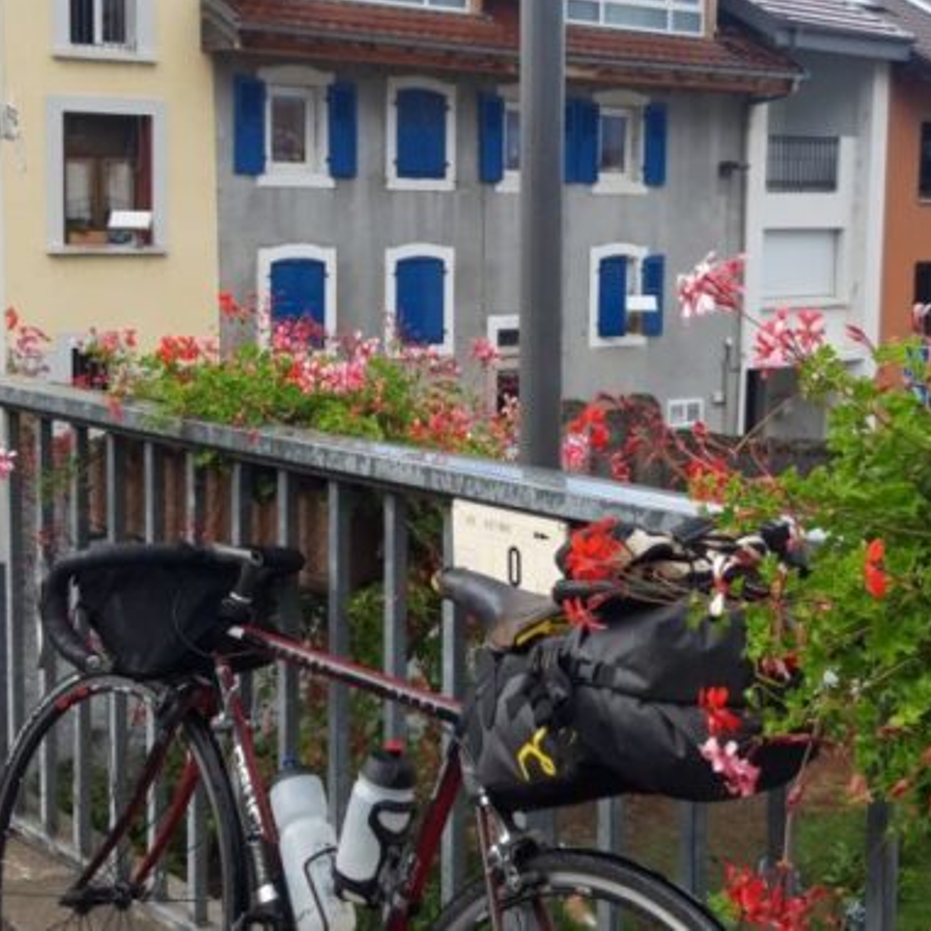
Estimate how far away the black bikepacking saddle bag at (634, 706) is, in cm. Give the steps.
Edge pixels: (464, 762), (801, 743)
True size ≈ 37.9 cm
Apparent size = sqrt((801 - 464)^2 + (762 - 743)^2) = 338 px
Focal length ≈ 1740 px
Depth = focal length * true size / apparent size = 1740 * 37.9 / 338 = 195.1 cm
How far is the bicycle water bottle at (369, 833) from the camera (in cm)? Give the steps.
Edge pixels: (399, 742), (348, 897)
True size ≈ 24.5 cm
Apparent size = sqrt((399 - 348)^2 + (897 - 742)^2) = 163 px
Depth = focal length * true size / apparent size = 1740 * 24.5 / 163 = 261.5 cm
